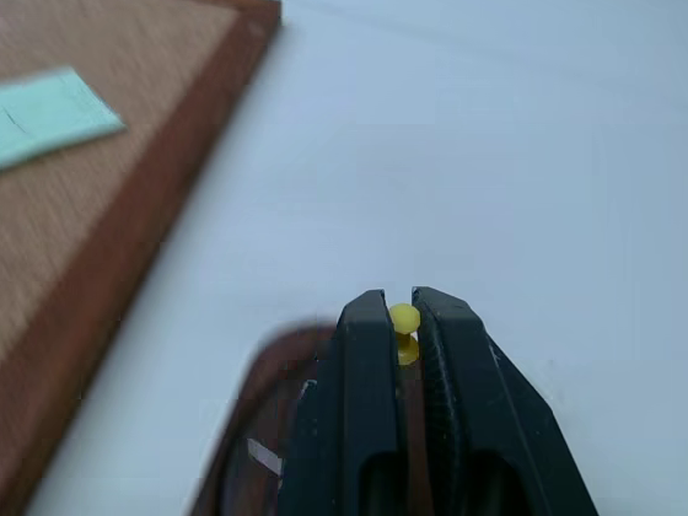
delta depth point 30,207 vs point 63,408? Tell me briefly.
It's 1.3 in farther away.
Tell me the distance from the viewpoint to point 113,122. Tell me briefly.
Roughly 7.4 in from the viewpoint.
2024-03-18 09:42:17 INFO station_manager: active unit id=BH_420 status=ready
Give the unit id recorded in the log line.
BH_420
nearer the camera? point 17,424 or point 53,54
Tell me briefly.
Looks like point 17,424.
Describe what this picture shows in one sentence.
A dark two-fingered gripper holds a small yellow pushpin over a white surface, with a wood-framed brown board carrying a pale green piece at the left and a dark reddish-brown object below.
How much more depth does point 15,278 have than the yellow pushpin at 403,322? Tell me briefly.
Something like 1.9 in.
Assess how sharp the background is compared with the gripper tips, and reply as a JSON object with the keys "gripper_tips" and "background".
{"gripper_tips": "fairly sharp", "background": "blurry"}
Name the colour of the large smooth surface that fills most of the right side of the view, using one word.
White
